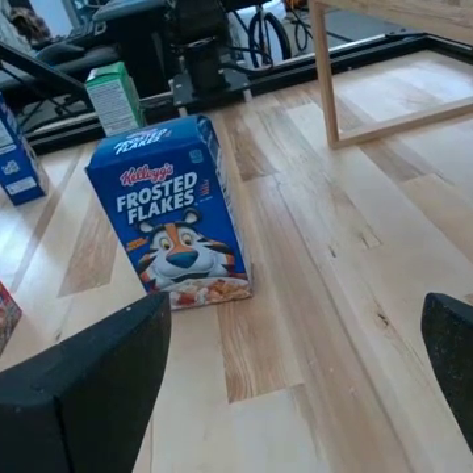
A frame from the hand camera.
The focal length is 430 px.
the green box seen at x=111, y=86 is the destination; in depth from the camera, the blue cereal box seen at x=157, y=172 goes farther
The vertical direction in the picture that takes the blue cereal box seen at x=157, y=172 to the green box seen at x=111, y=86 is up.
